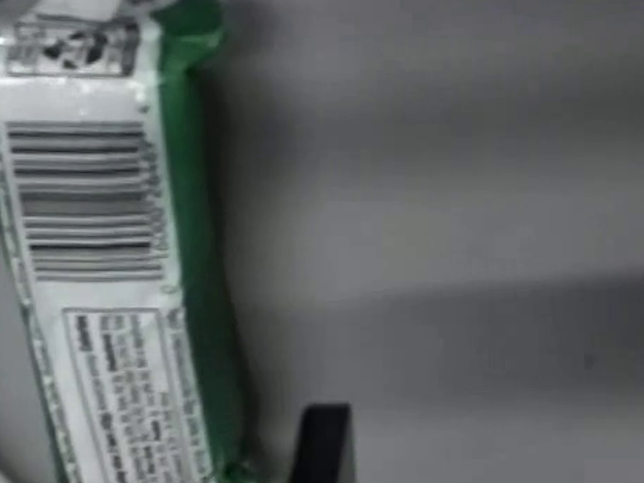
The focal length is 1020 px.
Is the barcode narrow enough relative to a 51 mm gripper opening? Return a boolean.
True

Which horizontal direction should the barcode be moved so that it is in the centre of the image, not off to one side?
right

